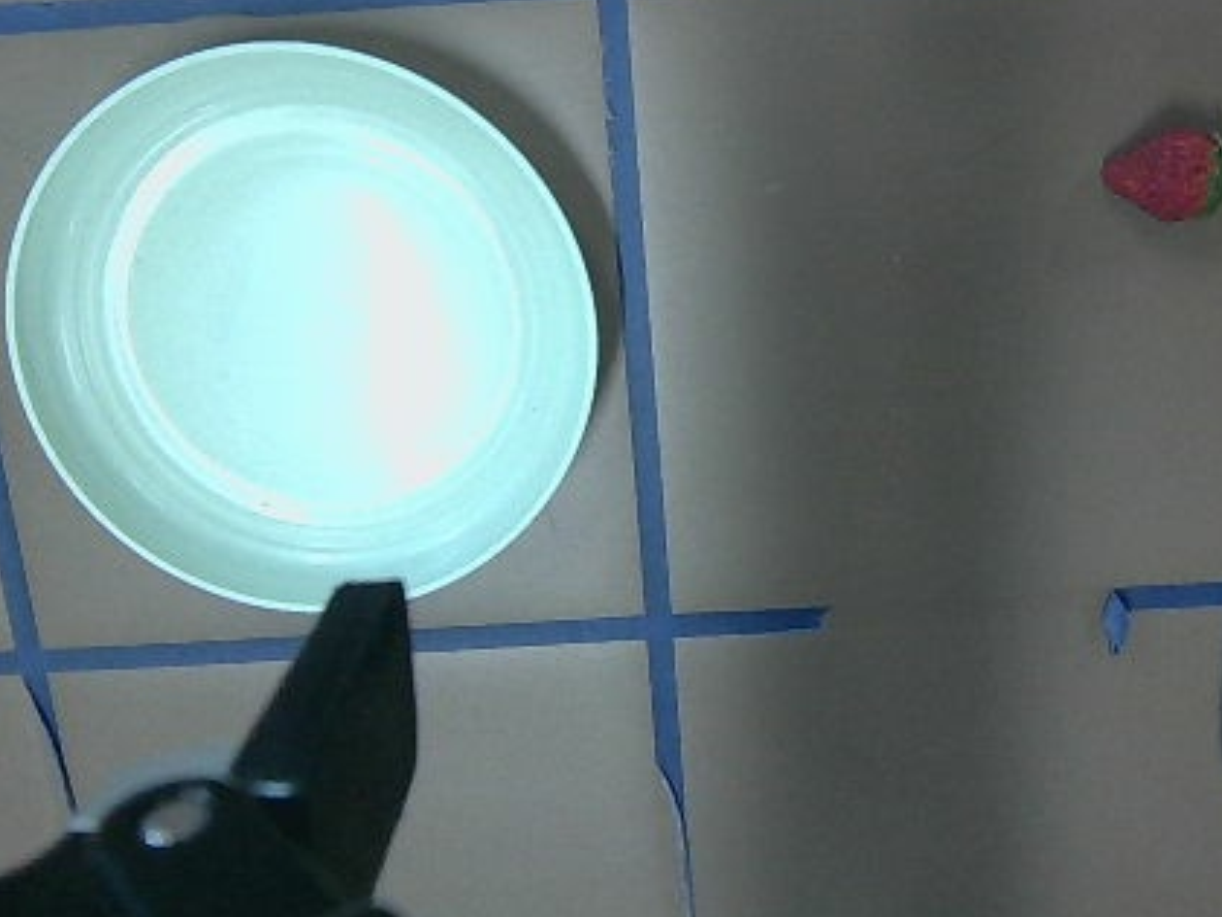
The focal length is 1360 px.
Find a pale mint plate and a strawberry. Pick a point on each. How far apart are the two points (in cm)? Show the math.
Pale mint plate: pixel (304, 327), depth ≈ 47.1 cm
Strawberry: pixel (1171, 176), depth ≈ 43.6 cm
Difference across the image ≈ 29.2 cm
Depth difference = 47.1 - 43.6 = 3.5 cm
Straight-line distance = √(difference across the image² + depth difference²) = √(29.2² + 3.5²) = 29.4 cm
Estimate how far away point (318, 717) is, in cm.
11.4
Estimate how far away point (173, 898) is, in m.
0.090
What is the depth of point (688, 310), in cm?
47.4
